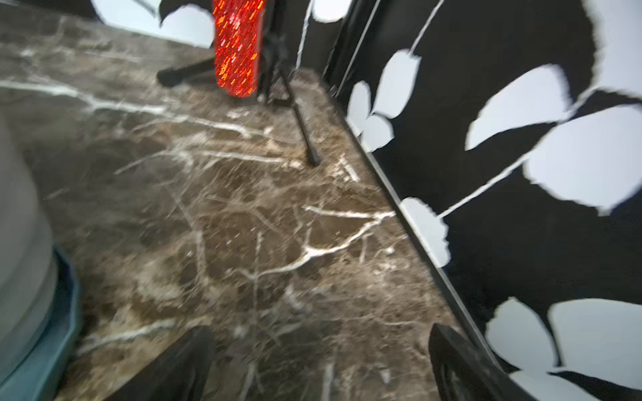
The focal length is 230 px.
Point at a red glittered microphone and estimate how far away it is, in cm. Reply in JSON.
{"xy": [237, 14], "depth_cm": 16.9}
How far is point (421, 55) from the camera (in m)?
0.320
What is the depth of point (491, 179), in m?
0.261
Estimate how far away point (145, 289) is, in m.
0.142
